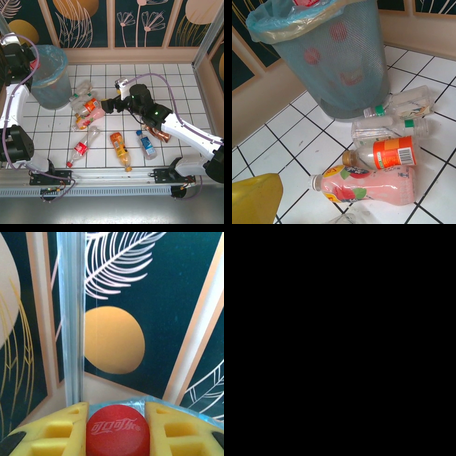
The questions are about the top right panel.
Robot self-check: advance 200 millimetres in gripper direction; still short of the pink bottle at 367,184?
No.
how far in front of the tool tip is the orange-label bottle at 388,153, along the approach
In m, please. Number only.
0.206
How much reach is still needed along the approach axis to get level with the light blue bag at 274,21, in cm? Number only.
24.7
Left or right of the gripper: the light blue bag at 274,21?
left
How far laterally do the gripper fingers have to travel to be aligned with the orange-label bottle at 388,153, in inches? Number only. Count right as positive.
1.4
